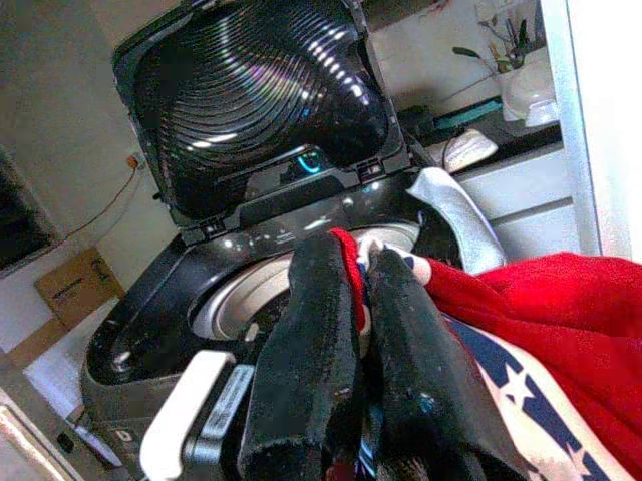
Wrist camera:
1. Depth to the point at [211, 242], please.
Roughly 880 millimeters.
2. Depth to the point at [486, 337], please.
Roughly 114 millimeters.
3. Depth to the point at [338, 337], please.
Roughly 63 millimeters.
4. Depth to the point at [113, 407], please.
Roughly 531 millimeters.
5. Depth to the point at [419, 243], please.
Roughly 541 millimeters.
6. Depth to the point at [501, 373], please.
Roughly 104 millimeters.
